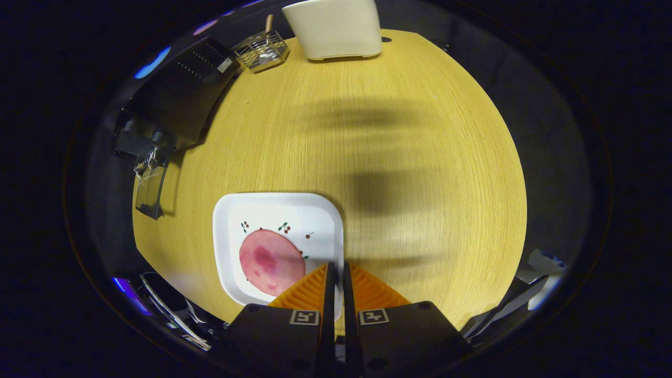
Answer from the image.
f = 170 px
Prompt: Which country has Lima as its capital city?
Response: Lima is the capital of Peru.

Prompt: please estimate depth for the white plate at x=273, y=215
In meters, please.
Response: around 0.165 m

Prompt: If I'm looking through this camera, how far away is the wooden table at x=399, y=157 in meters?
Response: around 0.151 m

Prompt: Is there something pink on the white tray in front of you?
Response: Yes, a pink, roundish item is lying on the white tray.

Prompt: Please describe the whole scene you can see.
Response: I'm looking through a wide, rounded view at a light wooden table, with my orange-and-black gripper fingers at the bottom. A white tray with small cherry-like decorations holds a pink, rounded item near my fingers. Farther back are a white container and a small wire basket, with dark objects along the left side.

